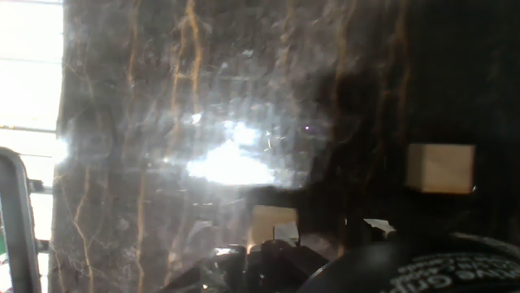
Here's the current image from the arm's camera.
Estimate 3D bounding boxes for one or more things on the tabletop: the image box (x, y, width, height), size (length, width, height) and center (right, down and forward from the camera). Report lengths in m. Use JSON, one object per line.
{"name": "beige wooden block", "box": [406, 144, 68, 51], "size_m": [0.033, 0.031, 0.031], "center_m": [0.118, 0.013, 0.245]}

